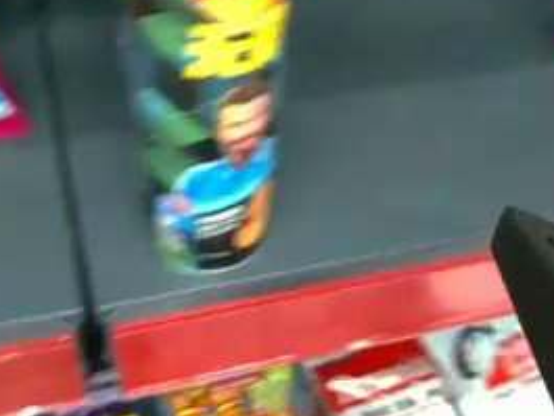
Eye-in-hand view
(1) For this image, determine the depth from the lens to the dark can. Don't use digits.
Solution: Two hundred sixty-six millimetres.
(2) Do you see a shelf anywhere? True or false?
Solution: True.
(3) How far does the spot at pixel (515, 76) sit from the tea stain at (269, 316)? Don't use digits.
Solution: Not in this picture.
